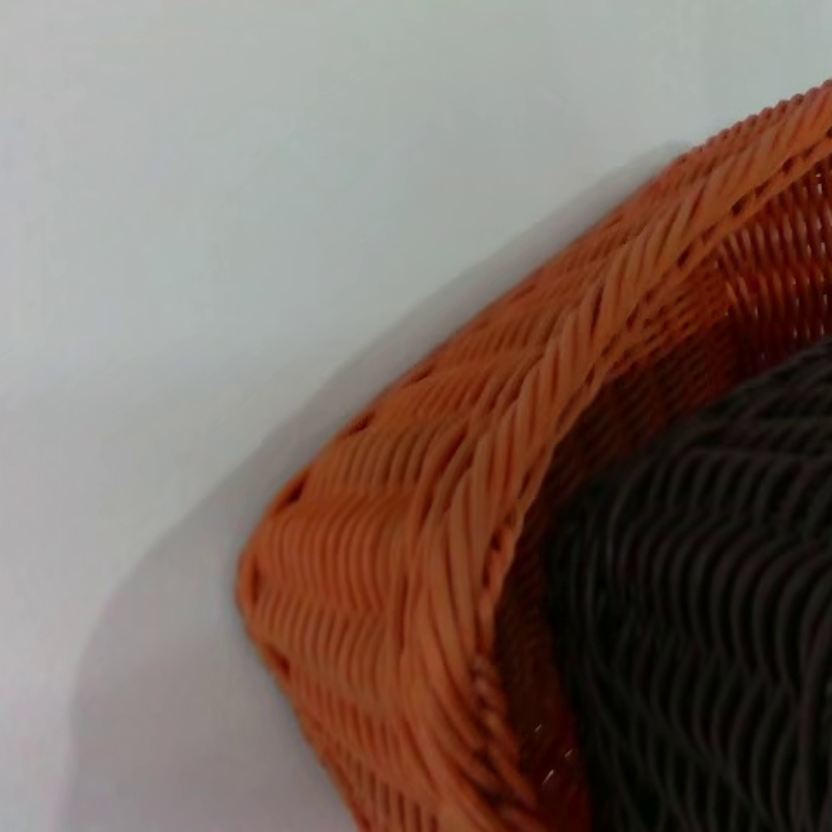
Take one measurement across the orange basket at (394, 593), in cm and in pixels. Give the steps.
Real size ≈ 22.7 cm
Edge pixels: (344, 792), (825, 83)
Size in pixels = √((825 − 344)² + (792 − 83)²) = 857 px
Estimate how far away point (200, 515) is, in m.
0.23
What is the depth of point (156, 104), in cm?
21.2
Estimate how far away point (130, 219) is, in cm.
21.1
